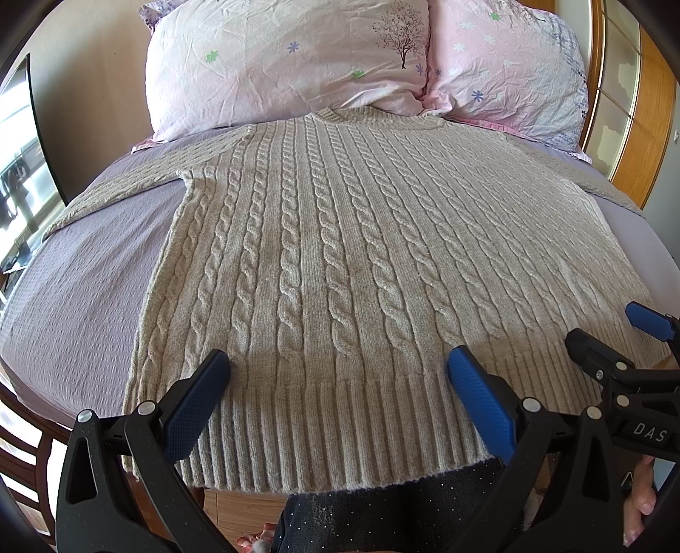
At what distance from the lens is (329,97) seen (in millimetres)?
348

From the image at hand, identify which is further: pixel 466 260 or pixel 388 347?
pixel 466 260

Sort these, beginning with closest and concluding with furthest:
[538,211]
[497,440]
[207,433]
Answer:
[497,440], [207,433], [538,211]

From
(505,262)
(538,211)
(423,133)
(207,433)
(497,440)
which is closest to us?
(497,440)

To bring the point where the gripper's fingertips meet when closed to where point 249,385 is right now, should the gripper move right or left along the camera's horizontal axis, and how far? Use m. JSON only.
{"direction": "left", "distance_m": 0.042}

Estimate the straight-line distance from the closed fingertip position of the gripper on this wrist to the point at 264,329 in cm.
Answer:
3.9

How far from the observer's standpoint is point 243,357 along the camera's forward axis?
0.398 feet

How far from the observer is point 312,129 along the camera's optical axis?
1.069ft

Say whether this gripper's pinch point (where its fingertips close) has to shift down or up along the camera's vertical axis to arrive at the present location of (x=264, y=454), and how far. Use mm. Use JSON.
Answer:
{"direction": "down", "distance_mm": 43}

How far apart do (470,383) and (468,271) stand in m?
0.089

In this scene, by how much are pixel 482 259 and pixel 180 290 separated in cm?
20.5

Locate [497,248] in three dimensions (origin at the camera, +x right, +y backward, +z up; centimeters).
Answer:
(12.2, -17.3, 2.2)

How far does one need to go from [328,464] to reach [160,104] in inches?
21.42

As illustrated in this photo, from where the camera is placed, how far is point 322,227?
0.187m

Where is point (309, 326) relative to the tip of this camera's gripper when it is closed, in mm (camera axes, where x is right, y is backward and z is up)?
(-15, -4, 9)

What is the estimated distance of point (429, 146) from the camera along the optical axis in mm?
291

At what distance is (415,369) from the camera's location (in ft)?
0.388

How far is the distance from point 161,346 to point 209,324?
1.30 inches

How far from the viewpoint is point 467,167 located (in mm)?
261

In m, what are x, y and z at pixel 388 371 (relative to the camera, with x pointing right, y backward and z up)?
(0.024, -0.118, -0.045)

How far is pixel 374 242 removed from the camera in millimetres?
176

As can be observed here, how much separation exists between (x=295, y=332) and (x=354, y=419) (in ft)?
0.173

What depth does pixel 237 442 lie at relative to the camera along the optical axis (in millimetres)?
94

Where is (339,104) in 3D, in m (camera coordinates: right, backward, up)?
(0.001, -0.358, 0.280)

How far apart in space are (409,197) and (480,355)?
0.476 ft

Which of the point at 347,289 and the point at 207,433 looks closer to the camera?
the point at 207,433

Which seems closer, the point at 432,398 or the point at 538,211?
the point at 432,398
